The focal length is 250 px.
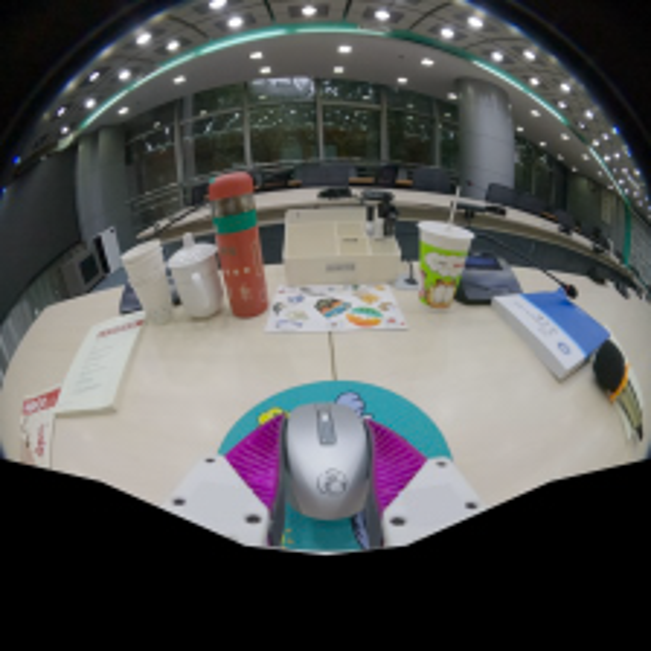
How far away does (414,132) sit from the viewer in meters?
3.812

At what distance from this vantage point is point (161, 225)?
4.600 feet

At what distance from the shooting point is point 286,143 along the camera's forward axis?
3.805 m

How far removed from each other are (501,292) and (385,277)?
0.241 meters

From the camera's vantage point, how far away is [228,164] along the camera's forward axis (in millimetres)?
3807

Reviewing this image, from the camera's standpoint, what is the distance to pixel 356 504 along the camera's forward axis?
11.5cm

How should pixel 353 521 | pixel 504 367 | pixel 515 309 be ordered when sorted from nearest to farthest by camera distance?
pixel 353 521 < pixel 504 367 < pixel 515 309

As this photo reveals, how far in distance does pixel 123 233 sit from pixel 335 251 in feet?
16.536

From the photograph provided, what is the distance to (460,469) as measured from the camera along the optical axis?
0.184 metres

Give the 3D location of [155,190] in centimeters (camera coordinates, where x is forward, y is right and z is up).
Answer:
(356.5, -332.8, 262.3)

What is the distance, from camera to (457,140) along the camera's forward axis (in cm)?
374.3

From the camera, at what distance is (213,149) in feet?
11.661

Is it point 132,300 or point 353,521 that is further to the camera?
point 132,300

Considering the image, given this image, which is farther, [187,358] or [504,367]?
[187,358]

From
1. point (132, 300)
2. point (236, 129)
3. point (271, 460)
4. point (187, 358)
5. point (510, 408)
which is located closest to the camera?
point (271, 460)

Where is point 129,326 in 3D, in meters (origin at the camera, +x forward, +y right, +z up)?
(0.376, -0.376, -0.004)

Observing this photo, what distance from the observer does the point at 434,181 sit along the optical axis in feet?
8.532

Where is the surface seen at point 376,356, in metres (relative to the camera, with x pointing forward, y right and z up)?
(0.320, 0.064, -0.040)

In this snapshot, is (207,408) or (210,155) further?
(210,155)

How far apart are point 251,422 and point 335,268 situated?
1.043 ft

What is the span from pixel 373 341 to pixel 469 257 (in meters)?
0.307

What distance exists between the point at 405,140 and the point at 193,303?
545.1 cm

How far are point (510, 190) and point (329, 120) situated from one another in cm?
341.7
